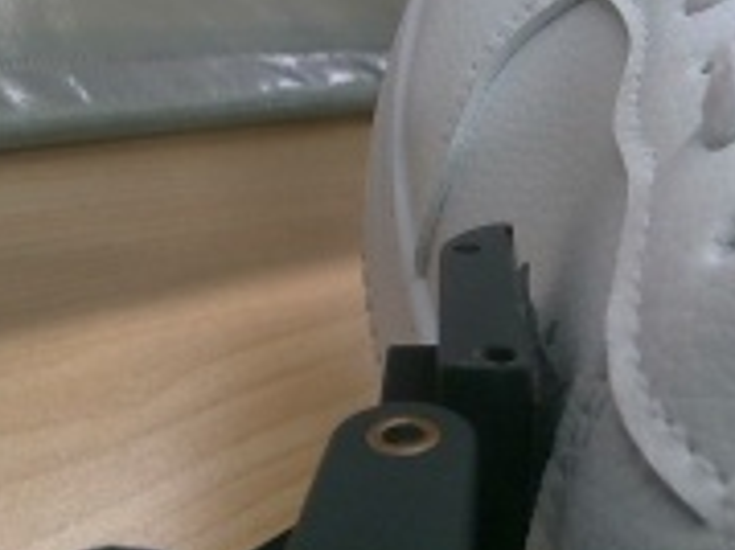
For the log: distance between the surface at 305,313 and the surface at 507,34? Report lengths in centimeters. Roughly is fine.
Close to 13 cm.
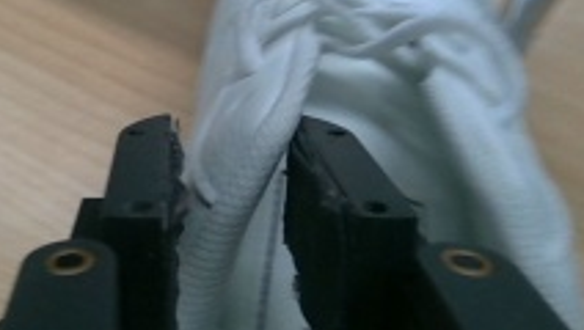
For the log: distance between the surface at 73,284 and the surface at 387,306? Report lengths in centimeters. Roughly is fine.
Close to 4 cm.
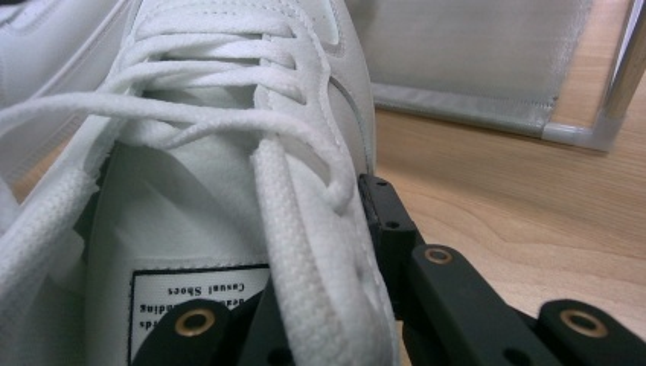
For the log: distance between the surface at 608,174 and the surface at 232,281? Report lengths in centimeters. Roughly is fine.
Close to 21 cm.
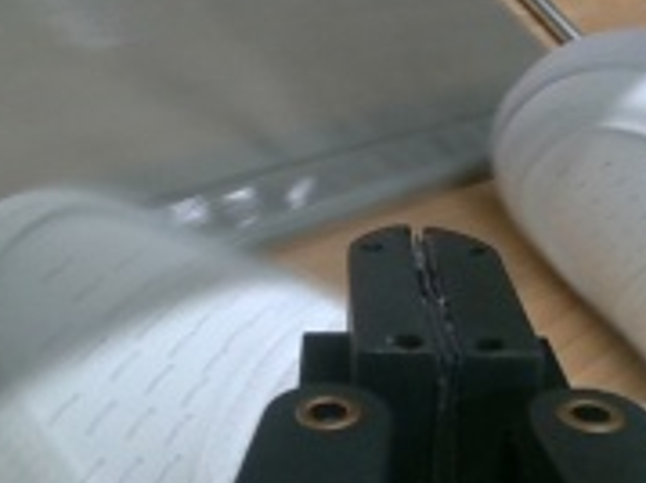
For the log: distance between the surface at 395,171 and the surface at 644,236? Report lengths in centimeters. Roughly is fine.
Close to 10 cm.
